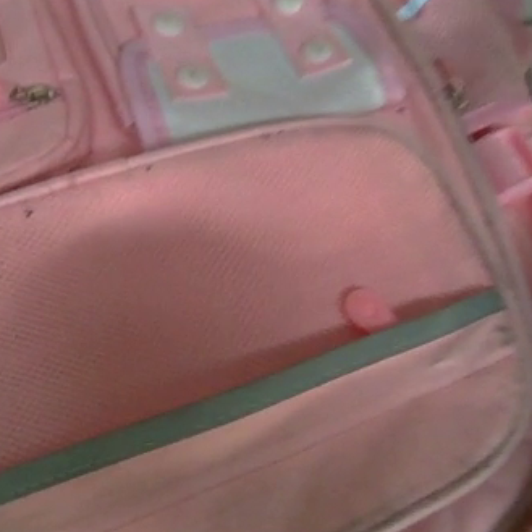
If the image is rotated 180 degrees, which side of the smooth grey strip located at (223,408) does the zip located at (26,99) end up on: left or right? right
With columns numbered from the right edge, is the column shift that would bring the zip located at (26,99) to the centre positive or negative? negative
